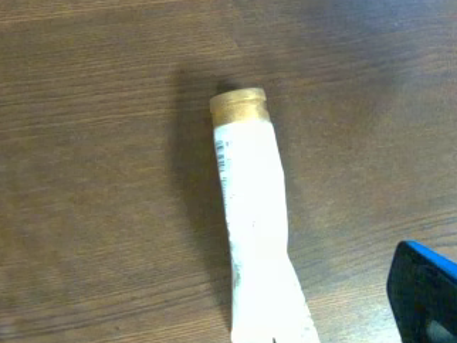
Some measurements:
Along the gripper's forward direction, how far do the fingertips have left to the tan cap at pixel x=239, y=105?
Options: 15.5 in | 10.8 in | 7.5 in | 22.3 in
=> 10.8 in
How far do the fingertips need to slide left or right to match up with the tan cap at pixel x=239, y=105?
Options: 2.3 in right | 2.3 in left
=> 2.3 in right
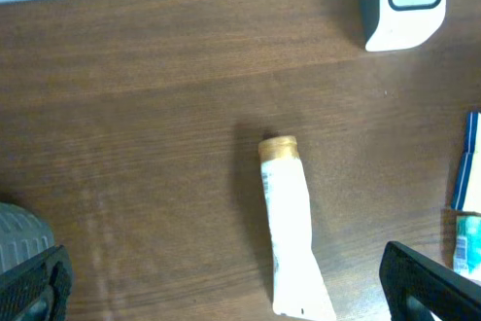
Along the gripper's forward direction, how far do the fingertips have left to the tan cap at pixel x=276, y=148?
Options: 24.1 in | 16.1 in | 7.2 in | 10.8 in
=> 10.8 in
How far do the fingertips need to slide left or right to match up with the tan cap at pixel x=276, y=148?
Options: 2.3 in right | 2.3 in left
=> 2.3 in right
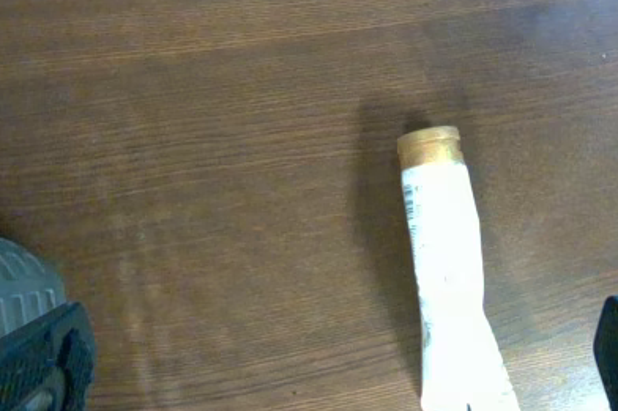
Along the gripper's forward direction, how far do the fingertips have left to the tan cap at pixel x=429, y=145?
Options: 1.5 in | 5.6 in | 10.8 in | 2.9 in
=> 10.8 in
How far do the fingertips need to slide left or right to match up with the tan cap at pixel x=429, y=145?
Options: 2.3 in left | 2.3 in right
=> 2.3 in right
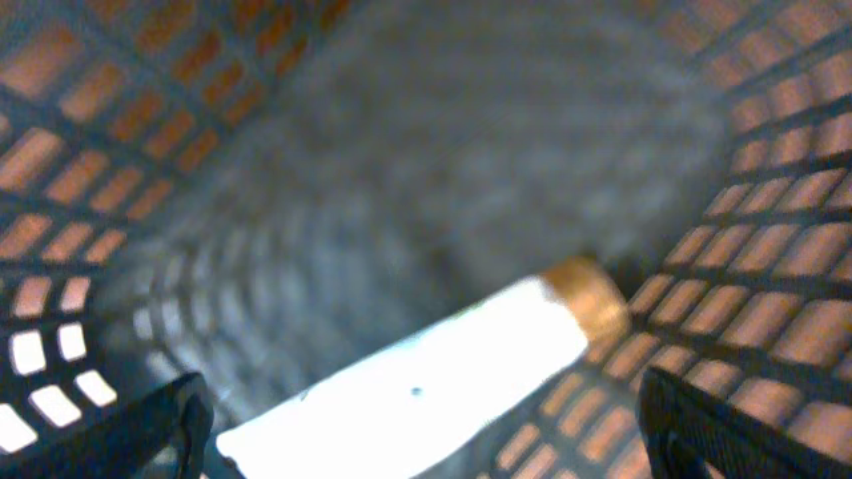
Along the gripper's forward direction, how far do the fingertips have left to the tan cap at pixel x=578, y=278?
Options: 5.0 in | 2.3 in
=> 5.0 in
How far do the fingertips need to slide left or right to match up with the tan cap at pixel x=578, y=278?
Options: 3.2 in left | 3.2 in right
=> 3.2 in right
